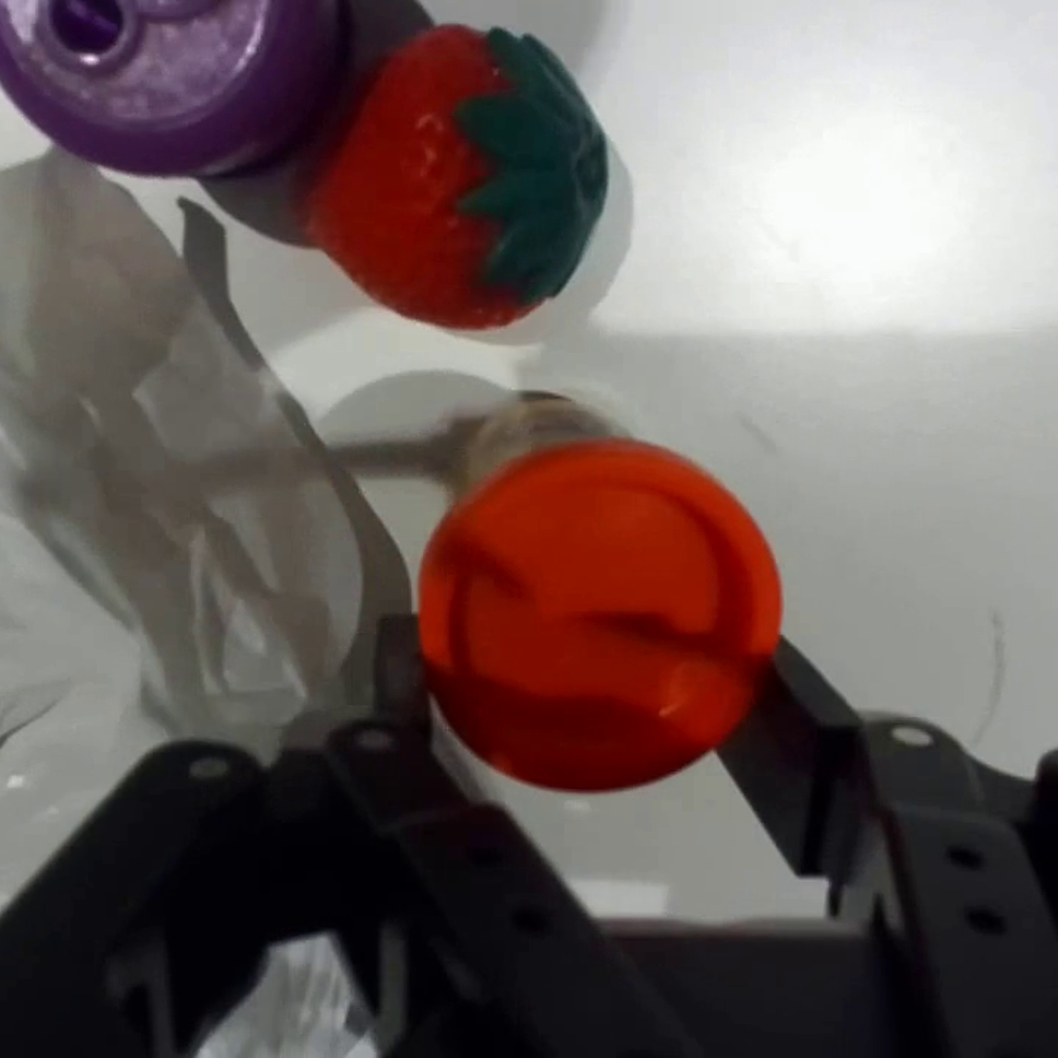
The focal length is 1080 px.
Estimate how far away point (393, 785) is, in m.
0.115
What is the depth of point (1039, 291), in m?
0.190
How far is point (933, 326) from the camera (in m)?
0.193
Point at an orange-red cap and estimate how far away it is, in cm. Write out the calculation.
Position in the image: (612, 560)
Opposite edges: (526, 784), (657, 447)
Apparent size = sqrt((657 - 526)^2 + (784 - 447)^2) = 362 px
True size: about 5.0 cm
Depth = focal length * true size / apparent size = 1080 * 5.0 / 362 = 14.9 cm
